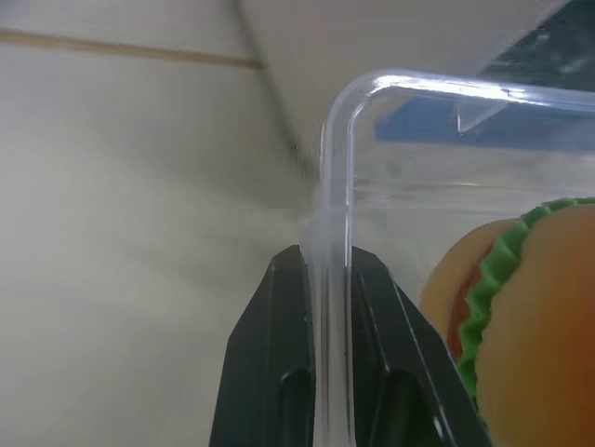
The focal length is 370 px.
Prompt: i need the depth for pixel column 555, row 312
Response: 8.1 centimetres

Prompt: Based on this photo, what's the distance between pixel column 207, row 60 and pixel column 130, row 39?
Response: 3.7 centimetres

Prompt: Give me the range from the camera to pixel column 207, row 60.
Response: 18.5 centimetres

